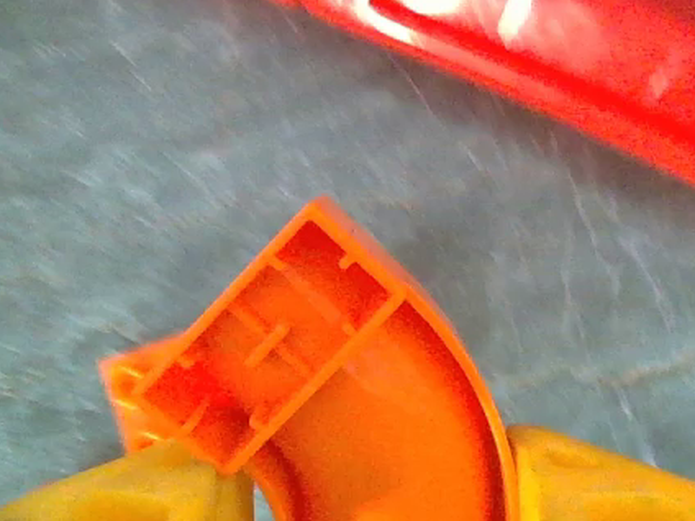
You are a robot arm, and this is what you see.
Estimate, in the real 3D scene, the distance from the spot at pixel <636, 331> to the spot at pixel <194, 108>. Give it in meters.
Approx. 0.128 meters.
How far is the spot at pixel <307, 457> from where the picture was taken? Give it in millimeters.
Approx. 80 millimeters.
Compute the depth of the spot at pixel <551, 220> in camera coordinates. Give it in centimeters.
Approx. 15.9 centimeters.
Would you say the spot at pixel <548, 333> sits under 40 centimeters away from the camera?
Yes.
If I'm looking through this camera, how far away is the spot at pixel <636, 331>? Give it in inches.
Approx. 6.2 inches.
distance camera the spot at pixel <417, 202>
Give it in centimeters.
Approx. 16.4 centimeters.
